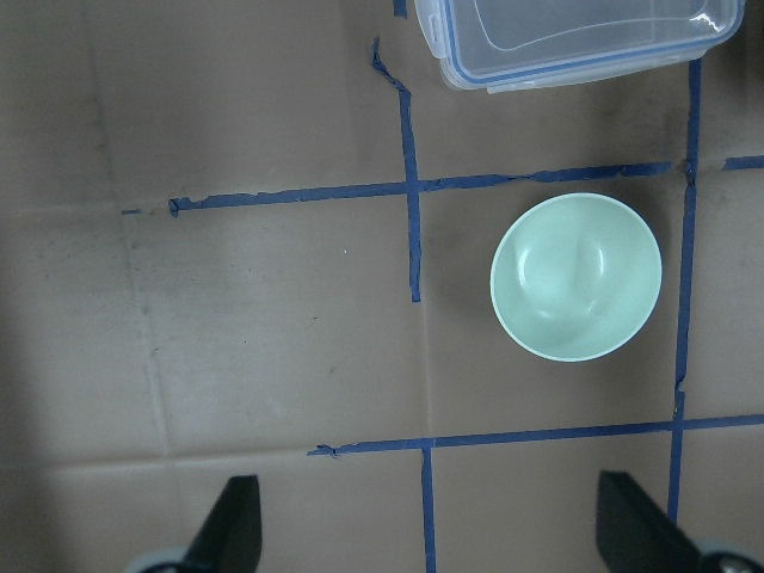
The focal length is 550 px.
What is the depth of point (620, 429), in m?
0.521
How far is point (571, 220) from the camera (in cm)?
46.6
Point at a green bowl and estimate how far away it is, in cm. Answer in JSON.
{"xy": [577, 269], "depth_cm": 48.4}
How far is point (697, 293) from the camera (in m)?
0.493
